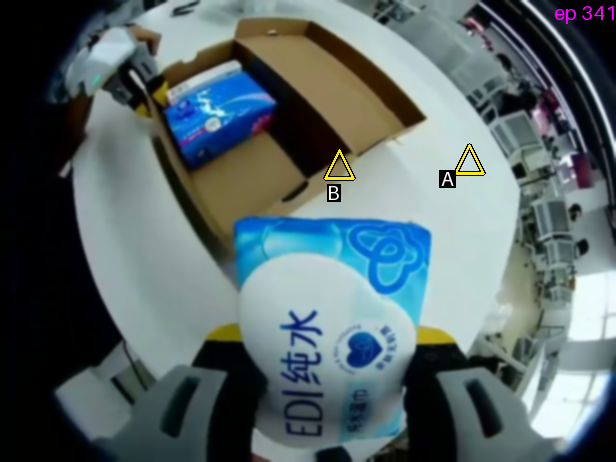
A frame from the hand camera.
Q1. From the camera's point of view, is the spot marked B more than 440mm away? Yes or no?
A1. no

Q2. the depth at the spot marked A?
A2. 417mm

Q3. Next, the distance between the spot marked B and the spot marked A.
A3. 472mm

